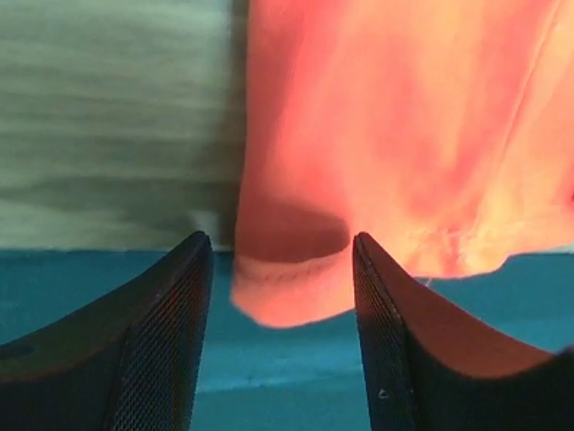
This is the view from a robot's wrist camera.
[INFO] the point at x=276, y=311 depth estimate: 6.5 inches
[INFO] the point at x=197, y=203 depth estimate: 5.8 inches
[INFO] the point at x=558, y=93 depth estimate: 6.2 inches
